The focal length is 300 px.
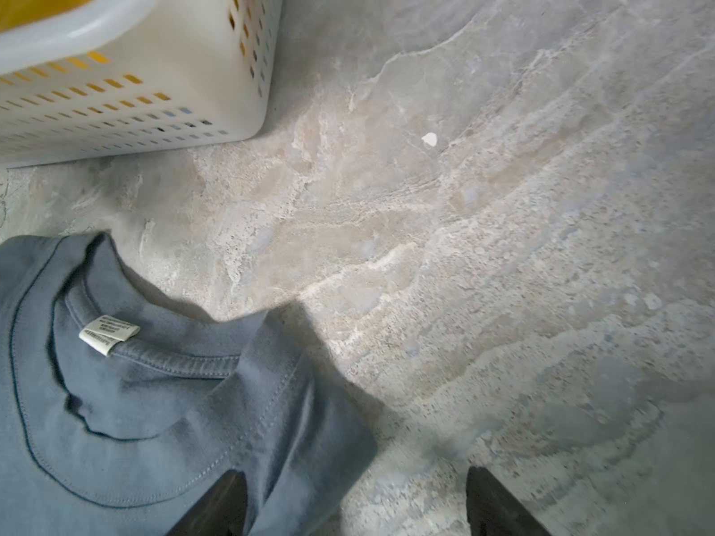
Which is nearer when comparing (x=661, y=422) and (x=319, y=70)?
(x=661, y=422)

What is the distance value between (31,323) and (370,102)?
258 millimetres

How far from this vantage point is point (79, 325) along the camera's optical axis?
0.607 ft

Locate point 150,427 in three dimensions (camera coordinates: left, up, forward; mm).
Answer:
(117, -83, 166)

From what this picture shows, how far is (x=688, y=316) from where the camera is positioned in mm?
120

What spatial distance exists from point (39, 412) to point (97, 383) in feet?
0.156

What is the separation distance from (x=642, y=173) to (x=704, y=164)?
2.1 centimetres

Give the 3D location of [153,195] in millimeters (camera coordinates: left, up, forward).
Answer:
(131, 43, 189)

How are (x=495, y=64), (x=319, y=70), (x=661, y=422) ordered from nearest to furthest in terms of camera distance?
1. (x=661, y=422)
2. (x=495, y=64)
3. (x=319, y=70)

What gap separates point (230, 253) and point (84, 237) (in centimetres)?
11.5

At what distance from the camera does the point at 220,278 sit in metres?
0.171

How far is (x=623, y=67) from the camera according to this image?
139mm

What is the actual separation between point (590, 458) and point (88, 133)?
0.941 feet

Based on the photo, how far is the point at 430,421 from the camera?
0.137 meters

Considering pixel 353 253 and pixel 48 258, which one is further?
pixel 48 258

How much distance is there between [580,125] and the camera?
140 mm

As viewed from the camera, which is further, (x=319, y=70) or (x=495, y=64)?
(x=319, y=70)

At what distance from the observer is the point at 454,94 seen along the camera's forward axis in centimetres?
15.7

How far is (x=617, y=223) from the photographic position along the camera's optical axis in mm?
130

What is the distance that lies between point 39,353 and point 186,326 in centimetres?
11.5

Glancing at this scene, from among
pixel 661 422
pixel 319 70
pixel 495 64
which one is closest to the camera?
pixel 661 422

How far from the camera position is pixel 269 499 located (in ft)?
0.434

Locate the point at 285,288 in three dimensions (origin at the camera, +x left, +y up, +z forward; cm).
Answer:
(3.9, -1.0, 16.1)
